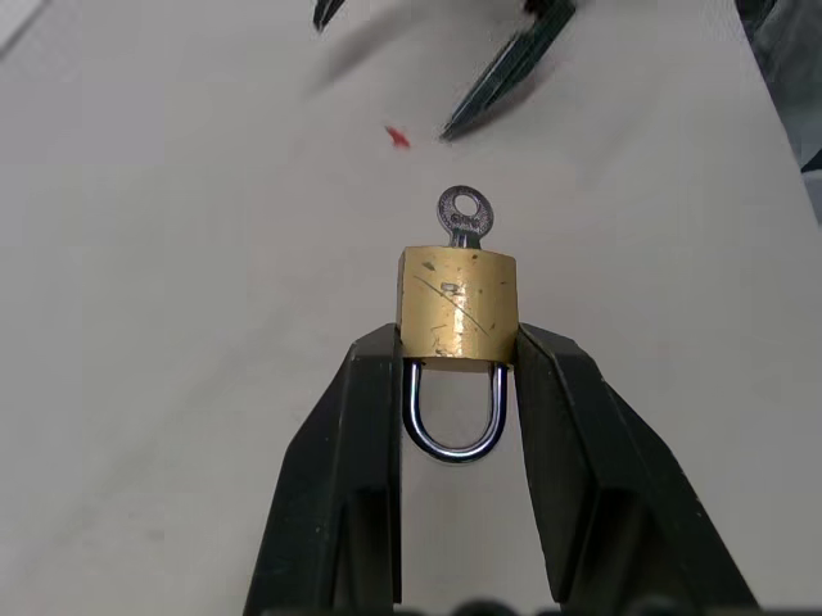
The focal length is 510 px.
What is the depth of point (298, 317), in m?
0.17
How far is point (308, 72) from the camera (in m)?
0.23
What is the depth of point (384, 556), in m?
0.07
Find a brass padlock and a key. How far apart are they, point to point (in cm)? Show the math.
Brass padlock: at (457, 302), depth: about 9.4 cm
Key: at (463, 214), depth: about 10.4 cm
Difference across the image: about 1.8 cm
Depth difference = 10.4 - 9.4 = 1.0 cm
Distance = sqrt(difference across the image^2 + depth difference^2) = sqrt(1.8^2 + 1.0^2) = 2.1 cm
